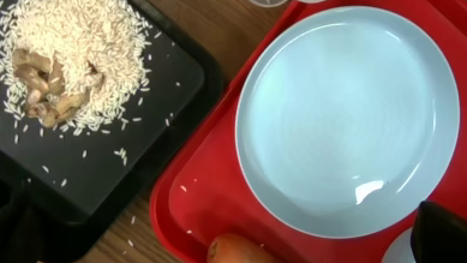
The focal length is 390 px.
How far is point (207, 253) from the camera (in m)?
0.32
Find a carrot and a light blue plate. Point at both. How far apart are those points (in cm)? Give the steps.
Carrot: pixel (240, 262), depth ≈ 29.4 cm
Light blue plate: pixel (349, 111), depth ≈ 32.2 cm
Offset across the image ≈ 14.5 cm
Depth offset = 32.2 − 29.4 = 2.8 cm
Straight-line distance = √(offset across the image² + depth offset²) = √(14.5² + 2.8²) = 14.8 cm
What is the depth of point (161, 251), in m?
0.32
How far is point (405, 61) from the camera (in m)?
0.32
